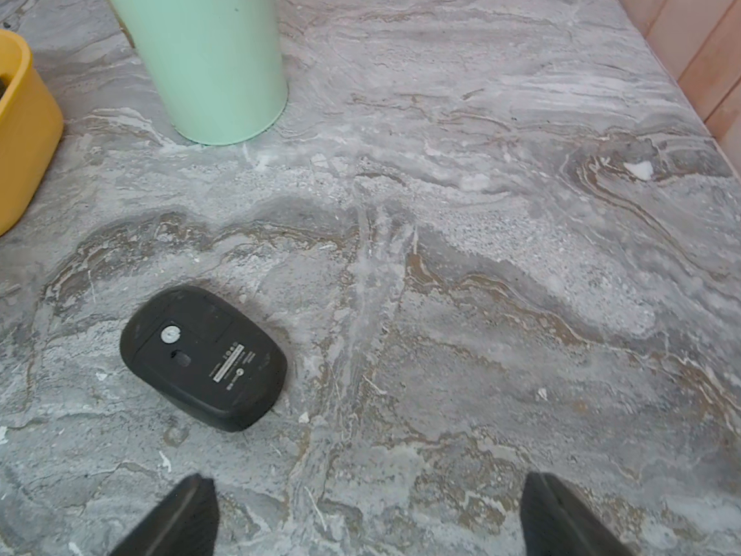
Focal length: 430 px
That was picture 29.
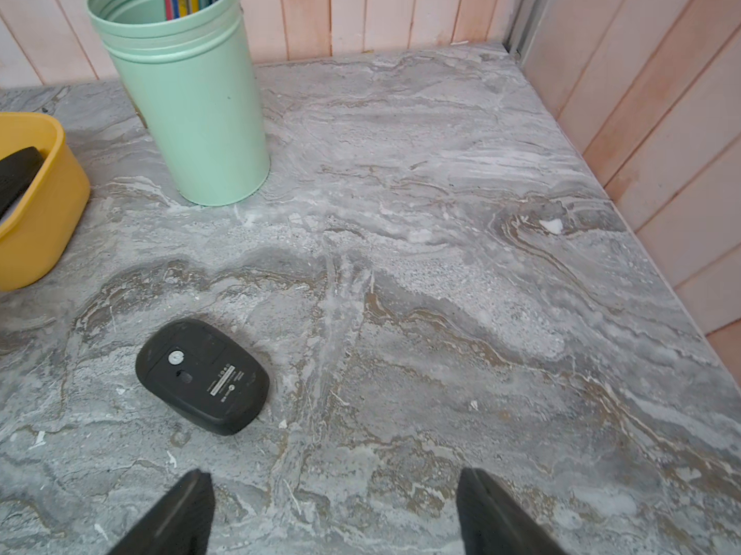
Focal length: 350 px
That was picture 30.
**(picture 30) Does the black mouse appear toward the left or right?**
left

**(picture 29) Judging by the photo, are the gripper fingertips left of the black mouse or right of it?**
right

